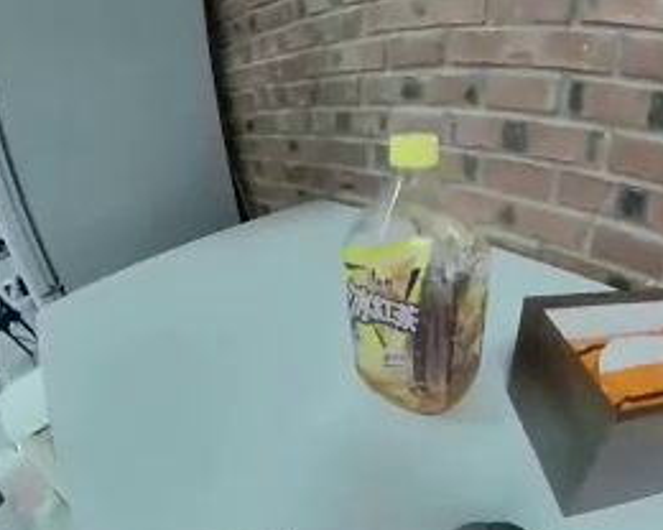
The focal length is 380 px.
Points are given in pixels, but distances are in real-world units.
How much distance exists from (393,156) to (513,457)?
0.226 metres

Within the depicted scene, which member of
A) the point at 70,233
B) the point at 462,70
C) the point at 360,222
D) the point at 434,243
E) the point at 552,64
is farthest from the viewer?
the point at 70,233

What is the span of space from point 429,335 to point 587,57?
16.38 inches

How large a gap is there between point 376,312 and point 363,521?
142 mm

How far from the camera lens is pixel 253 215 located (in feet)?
3.955

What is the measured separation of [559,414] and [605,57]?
1.410 ft

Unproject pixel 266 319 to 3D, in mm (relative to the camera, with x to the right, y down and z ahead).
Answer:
(-77, 63, 456)

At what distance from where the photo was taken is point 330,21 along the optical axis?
2.307 feet

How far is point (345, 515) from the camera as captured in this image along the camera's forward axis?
0.218 m

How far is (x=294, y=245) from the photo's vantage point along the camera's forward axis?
0.659 m

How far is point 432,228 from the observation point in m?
0.228

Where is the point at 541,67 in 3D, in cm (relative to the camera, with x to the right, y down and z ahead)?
(25.5, -26.9, 44.1)

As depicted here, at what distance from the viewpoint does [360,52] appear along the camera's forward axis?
67.3 centimetres

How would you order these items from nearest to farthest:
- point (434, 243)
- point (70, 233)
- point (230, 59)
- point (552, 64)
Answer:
1. point (434, 243)
2. point (552, 64)
3. point (70, 233)
4. point (230, 59)

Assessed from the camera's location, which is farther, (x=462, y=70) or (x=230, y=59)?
(x=230, y=59)

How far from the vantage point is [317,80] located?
0.785 m

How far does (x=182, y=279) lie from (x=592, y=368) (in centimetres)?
56.4

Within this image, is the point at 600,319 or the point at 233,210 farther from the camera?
the point at 233,210

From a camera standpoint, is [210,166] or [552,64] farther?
[210,166]

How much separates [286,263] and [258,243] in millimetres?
116

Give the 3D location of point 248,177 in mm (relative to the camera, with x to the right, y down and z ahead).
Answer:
(-241, -256, 1154)

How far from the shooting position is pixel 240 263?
2.029ft

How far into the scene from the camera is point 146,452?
0.972 ft
